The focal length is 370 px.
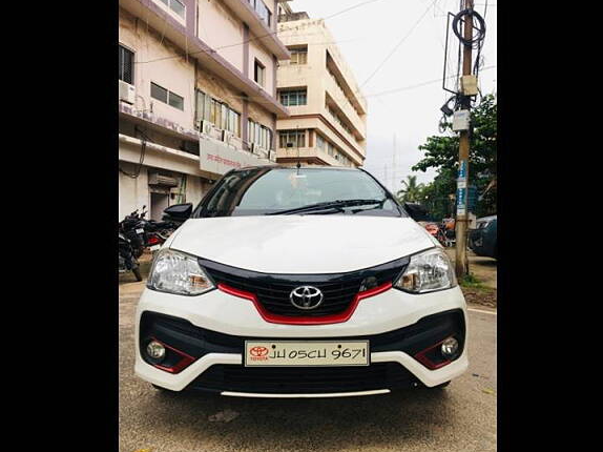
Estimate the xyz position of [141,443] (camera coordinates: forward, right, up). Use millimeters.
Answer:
(1549, -665, -901)

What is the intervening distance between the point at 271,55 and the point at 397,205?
1828 cm

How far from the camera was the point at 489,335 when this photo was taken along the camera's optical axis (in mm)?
3225

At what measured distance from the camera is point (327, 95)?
1146 inches

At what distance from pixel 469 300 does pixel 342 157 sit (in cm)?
3330

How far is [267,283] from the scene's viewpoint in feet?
4.77

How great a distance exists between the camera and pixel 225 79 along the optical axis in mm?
14437

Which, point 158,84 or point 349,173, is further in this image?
point 158,84

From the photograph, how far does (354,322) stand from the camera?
142cm

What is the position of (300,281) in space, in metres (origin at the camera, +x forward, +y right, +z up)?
(1.44, 0.00, -0.21)

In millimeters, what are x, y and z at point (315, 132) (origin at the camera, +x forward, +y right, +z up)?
(28020, 1070, 6970)

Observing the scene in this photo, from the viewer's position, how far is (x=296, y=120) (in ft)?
90.8

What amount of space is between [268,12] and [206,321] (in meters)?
19.9

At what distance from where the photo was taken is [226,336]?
1.41 m

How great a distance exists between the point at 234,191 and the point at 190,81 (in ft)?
37.3

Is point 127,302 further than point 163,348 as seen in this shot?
Yes

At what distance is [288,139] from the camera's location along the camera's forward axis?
28.3m

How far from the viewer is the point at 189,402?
1881 millimetres

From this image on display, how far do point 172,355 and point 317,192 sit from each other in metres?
1.37

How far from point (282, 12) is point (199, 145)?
18559 millimetres

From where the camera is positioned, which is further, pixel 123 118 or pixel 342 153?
pixel 342 153

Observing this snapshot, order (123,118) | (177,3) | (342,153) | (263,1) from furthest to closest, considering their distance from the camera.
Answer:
1. (342,153)
2. (263,1)
3. (177,3)
4. (123,118)

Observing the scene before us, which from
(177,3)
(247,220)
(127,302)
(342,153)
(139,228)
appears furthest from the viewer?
(342,153)
